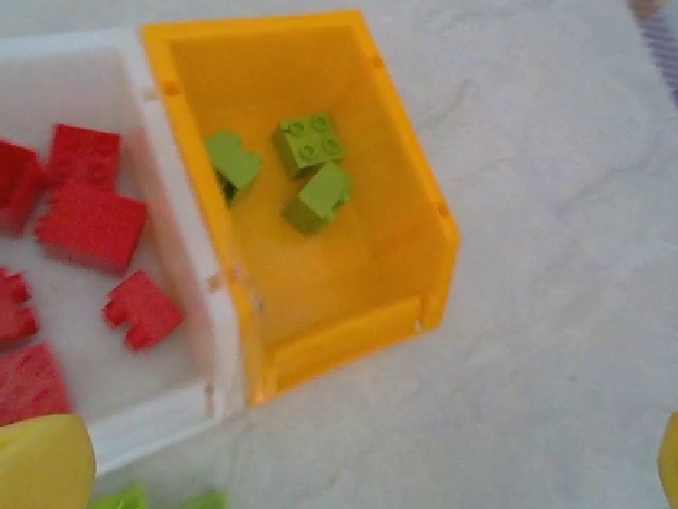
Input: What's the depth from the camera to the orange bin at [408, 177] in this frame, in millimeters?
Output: 302 mm
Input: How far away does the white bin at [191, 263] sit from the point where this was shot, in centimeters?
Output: 23.7 cm
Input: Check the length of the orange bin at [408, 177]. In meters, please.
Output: 0.179 m
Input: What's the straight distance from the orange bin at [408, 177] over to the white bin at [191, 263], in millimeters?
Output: 122 mm
